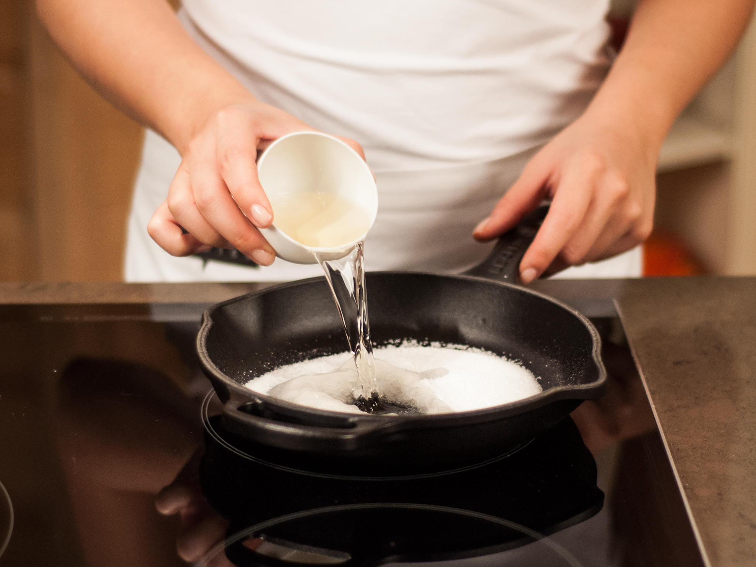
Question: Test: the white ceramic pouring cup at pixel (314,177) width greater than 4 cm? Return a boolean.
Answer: true

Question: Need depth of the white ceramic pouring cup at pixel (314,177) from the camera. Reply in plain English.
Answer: The z-distance from the camera to the white ceramic pouring cup at pixel (314,177) is 64 cm.

